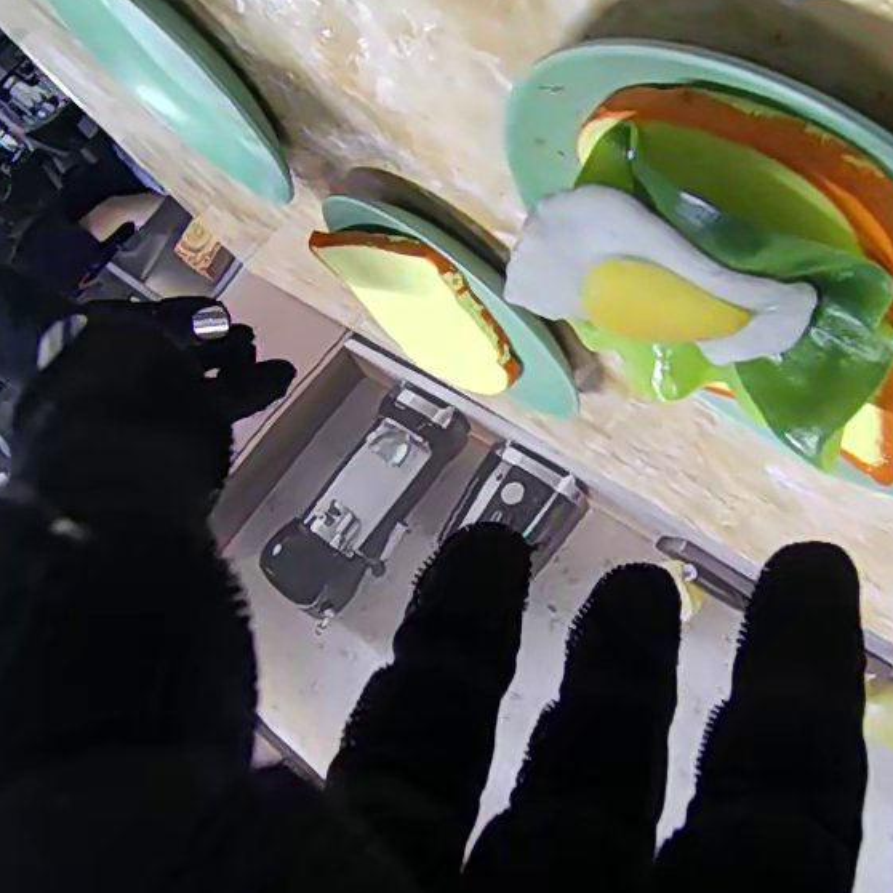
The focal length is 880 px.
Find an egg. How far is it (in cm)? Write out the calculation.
Pixel: (650, 292)
Endpoints: (520, 236), (812, 315)
Span in pixels = √((812 - 520)² + (315 - 236)²) = 302 px
Real span ≈ 7.7 cm
Depth = focal length · real span / span in pixels = 880 · 7.7 / 302 = 22.4 cm
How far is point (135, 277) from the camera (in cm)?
100.2
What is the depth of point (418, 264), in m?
0.453
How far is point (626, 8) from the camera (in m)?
0.212
